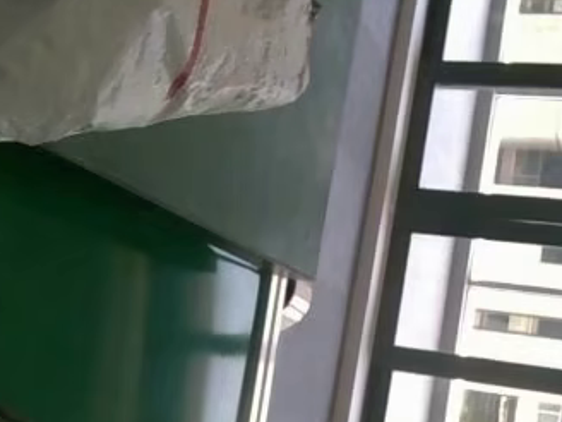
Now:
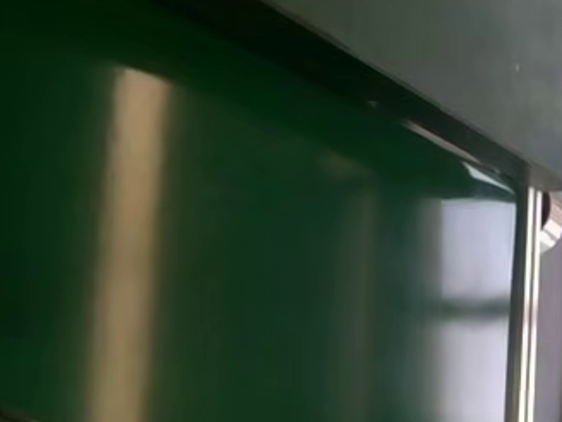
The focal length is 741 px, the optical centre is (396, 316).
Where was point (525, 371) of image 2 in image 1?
out of view
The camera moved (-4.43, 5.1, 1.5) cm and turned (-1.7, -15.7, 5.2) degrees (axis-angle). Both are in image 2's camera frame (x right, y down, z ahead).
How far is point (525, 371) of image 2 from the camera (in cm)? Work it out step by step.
Same point in image 1: out of view, so can't triangulate
Depth by eye ≈ 66.6 cm
